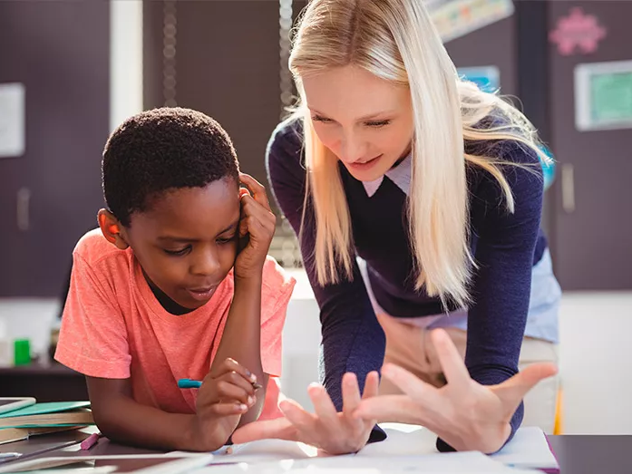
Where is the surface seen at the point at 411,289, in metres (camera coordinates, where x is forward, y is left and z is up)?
(1.37, -0.17, -0.09)

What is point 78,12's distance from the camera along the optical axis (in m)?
3.65

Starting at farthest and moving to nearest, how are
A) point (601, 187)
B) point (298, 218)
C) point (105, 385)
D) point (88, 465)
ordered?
point (601, 187) > point (298, 218) > point (105, 385) > point (88, 465)

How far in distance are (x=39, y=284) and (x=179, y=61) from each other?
124 centimetres

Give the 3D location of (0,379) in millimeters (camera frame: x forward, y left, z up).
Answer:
(2507, 1006, -454)

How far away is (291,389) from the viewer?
6.75ft

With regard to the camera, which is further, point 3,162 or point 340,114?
point 3,162

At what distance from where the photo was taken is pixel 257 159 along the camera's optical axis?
145 inches

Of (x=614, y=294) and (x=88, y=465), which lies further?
(x=614, y=294)

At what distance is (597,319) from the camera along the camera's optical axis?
3.16 meters

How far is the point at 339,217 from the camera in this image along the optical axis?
4.14ft

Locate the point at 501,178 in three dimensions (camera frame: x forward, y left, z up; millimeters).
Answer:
(1095, -259, 82)

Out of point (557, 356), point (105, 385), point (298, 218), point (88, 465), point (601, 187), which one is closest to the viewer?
point (88, 465)

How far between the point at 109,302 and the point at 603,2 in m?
2.77

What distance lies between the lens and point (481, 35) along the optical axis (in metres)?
3.35

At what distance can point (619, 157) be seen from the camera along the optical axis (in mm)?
3196

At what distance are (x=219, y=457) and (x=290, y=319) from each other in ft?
5.20

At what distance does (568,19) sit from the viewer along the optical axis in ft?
10.6

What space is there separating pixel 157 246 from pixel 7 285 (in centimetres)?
300

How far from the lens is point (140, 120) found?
103cm

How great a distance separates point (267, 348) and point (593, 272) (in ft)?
7.89

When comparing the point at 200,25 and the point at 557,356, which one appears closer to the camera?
the point at 557,356

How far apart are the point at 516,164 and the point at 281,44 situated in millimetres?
2687
